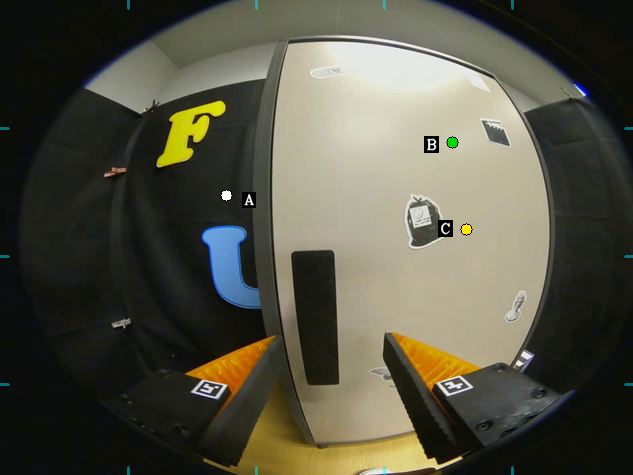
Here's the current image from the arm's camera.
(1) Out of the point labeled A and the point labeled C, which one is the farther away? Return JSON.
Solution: {"result": "point labeled A"}
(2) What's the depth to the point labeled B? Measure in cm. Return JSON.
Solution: {"result_cm": 16.8}
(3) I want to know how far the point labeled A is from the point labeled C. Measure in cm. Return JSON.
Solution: {"result_cm": 67.1}
